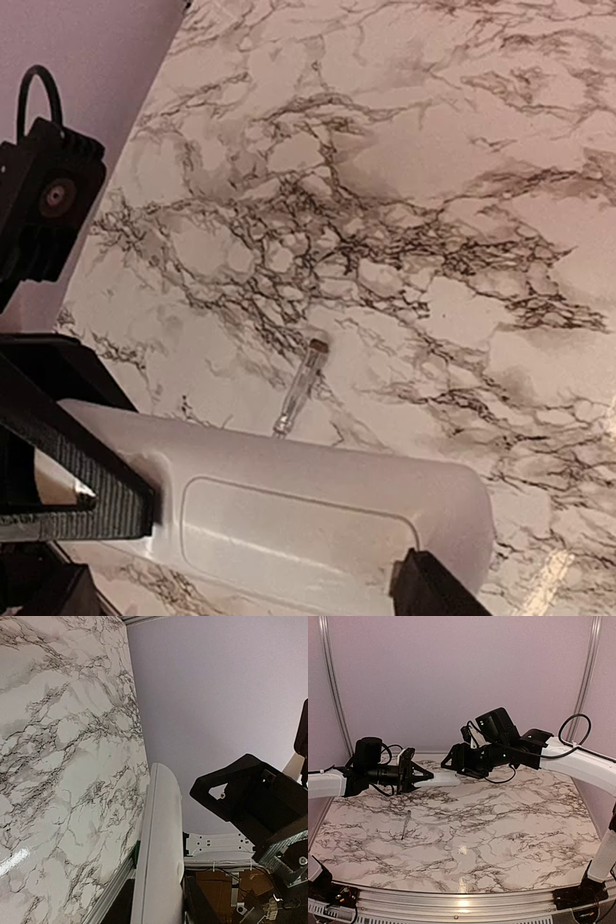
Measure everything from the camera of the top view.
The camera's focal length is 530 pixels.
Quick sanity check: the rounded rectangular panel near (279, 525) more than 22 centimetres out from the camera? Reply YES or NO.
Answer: NO
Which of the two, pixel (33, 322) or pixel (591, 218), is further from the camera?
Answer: pixel (33, 322)
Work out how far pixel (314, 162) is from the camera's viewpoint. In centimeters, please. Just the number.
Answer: 44.1
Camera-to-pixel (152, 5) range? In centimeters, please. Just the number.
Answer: 65.1
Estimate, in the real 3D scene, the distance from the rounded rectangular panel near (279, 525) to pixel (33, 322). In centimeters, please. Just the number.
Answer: 59.9
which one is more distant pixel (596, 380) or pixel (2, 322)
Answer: pixel (596, 380)
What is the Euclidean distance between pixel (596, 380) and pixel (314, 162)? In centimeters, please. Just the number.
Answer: 28.0
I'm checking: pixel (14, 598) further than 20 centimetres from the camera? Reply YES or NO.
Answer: YES
